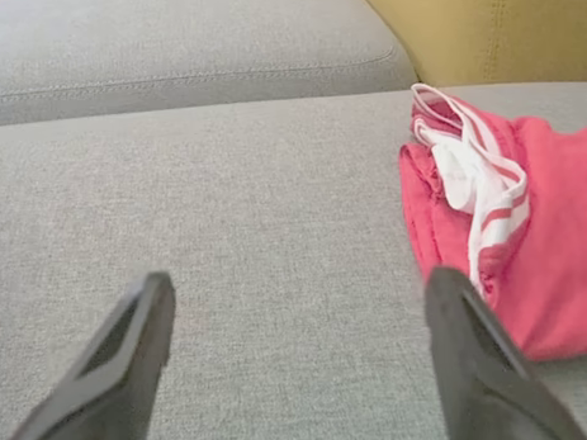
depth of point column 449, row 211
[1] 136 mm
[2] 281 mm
2
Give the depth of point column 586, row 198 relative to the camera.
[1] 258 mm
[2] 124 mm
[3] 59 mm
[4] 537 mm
1
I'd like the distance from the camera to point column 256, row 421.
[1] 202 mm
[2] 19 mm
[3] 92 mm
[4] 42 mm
1
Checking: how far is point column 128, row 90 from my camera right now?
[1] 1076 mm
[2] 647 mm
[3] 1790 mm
2
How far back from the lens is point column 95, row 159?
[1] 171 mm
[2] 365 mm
2
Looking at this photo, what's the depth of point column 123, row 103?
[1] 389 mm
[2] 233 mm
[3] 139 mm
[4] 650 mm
4
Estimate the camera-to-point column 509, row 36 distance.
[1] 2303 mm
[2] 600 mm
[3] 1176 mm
2
